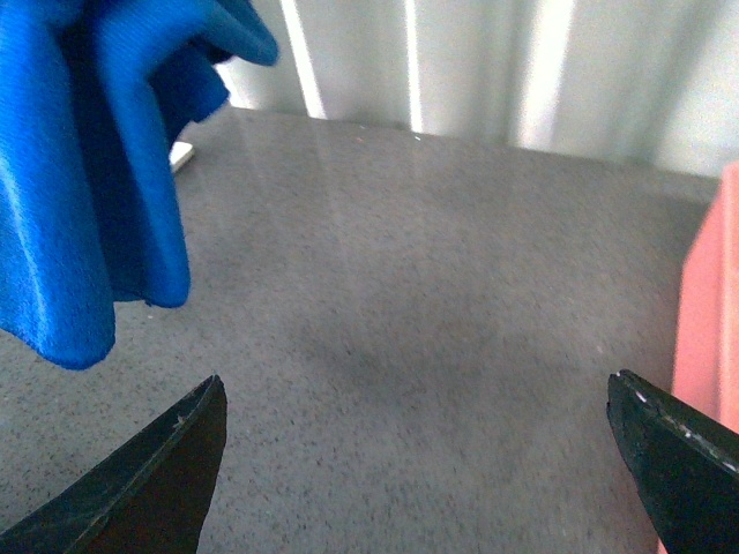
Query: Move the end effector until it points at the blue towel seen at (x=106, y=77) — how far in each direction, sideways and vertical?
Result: Shift 8.4 centimetres to the left and 5.5 centimetres up.
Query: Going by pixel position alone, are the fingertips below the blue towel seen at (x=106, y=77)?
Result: Yes.
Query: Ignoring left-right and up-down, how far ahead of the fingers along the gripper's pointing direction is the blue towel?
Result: The blue towel: 6.7 centimetres.
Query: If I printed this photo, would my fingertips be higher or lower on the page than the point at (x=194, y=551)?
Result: The fingertips are higher in the photo.
